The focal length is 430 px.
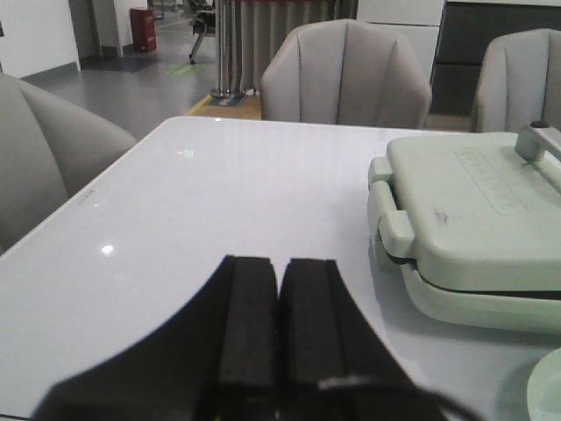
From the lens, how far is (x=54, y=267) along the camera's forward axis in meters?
0.453

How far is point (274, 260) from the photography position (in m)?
0.476

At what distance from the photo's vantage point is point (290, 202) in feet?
1.976

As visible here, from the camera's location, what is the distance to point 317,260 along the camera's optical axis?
0.113m

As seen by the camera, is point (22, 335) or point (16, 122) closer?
point (22, 335)

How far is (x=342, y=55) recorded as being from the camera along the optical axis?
1334mm

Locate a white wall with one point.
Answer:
[31, 36]

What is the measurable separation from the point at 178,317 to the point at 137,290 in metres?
0.367

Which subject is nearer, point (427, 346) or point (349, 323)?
point (349, 323)

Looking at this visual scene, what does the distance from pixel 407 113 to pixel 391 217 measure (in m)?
0.924

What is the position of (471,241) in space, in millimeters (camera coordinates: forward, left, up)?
(337, -148, -39)

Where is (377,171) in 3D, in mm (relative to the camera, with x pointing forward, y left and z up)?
(486, -109, 22)

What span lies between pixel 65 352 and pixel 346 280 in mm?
262

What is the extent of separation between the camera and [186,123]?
0.912m

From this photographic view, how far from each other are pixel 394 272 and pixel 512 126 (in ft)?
3.432

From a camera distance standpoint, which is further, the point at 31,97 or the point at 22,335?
the point at 31,97

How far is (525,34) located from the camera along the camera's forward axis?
50.30 inches

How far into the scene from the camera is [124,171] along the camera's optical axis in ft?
2.229
